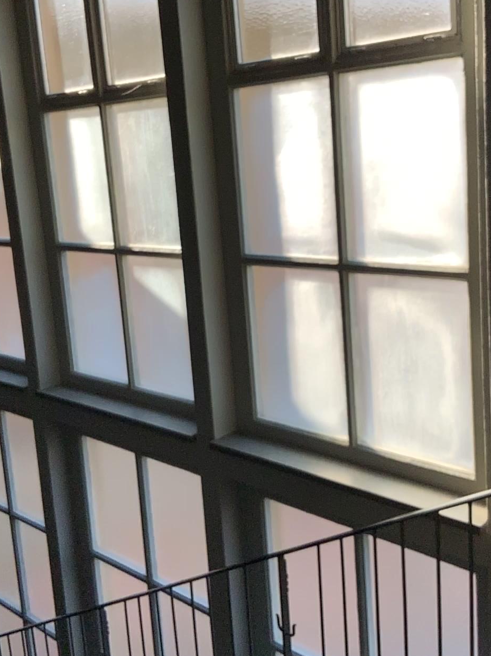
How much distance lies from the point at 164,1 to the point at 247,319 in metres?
1.58

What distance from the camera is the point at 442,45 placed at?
315cm

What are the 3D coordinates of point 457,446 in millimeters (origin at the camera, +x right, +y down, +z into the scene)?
(882, 491, 3552)

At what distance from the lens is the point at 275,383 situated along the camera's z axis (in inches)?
168

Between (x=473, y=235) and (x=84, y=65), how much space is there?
268cm

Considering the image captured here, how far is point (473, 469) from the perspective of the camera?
318 cm

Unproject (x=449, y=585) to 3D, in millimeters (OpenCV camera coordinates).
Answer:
(889, 1118, 3743)

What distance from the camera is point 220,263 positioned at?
165 inches

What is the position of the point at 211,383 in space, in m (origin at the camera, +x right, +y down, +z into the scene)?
(-0.17, 0.28, 4.30)

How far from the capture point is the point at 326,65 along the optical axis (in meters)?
3.47

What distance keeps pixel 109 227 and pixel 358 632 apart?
105 inches

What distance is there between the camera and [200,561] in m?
4.67

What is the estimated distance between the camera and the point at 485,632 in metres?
3.41

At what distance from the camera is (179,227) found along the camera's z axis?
167 inches

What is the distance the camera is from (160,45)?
4.07 metres

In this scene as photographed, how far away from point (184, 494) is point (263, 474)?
82 centimetres
